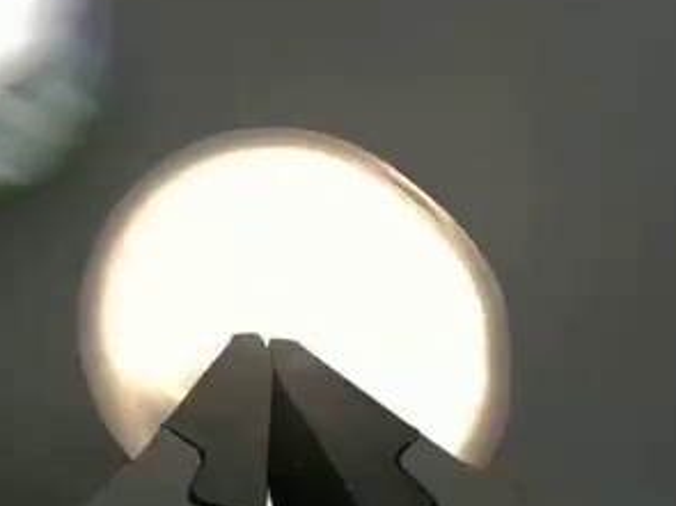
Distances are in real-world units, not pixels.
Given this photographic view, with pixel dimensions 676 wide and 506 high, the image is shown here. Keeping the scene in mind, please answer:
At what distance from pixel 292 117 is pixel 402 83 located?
0.04m

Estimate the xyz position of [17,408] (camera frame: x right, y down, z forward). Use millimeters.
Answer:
(-86, 42, 188)

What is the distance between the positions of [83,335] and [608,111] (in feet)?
0.56

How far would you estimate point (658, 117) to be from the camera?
0.807 ft

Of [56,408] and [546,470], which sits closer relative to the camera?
[56,408]

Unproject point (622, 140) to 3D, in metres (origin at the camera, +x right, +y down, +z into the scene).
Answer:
(0.083, -0.034, 0.242)

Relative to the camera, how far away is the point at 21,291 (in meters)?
0.19

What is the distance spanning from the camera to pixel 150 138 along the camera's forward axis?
210 millimetres

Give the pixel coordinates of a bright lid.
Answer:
[294, 305]

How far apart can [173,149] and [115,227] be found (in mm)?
28

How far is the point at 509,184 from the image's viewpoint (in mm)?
231

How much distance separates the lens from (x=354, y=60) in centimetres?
22.9

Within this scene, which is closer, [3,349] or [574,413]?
[3,349]

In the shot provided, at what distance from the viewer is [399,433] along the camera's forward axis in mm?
77

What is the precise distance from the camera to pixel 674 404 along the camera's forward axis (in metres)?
0.23

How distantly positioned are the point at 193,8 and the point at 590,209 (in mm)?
132

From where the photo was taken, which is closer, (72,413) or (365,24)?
(72,413)

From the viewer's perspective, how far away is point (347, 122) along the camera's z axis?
22.4cm
